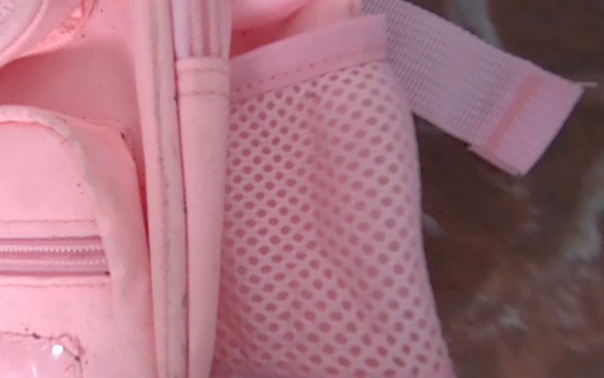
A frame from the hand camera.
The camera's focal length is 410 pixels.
Operator: the spot at pixel (427,3) or the spot at pixel (102,374) nearer to camera
Robot: The spot at pixel (102,374) is closer to the camera.
Operator: Please tell me the depth of the spot at pixel (293,174) as seen from the camera. I need it in cm.
Robot: It's 9.2 cm away.
Operator: What's the depth to the spot at pixel (189,234) (cm)?
Robot: About 7.5 cm from the camera.
Operator: For the spot at pixel (59,184) and the spot at pixel (473,242), whose distance to the camera is larger?
Robot: The spot at pixel (473,242) sits farther back.
Operator: Work out how far the spot at pixel (491,291) is from the camera's viewpoint. I need it in cm.
Robot: Its depth is about 14.4 cm.
Operator: Let me check the distance from the spot at pixel (293,174) to the spot at pixel (491,291). I need it in cm.
Robot: Estimated: 8.2 cm.
Operator: Give an estimate of the distance between the spot at pixel (59,184) and the spot at pixel (427,3). I need it in cm.
Robot: They're about 12.0 cm apart.
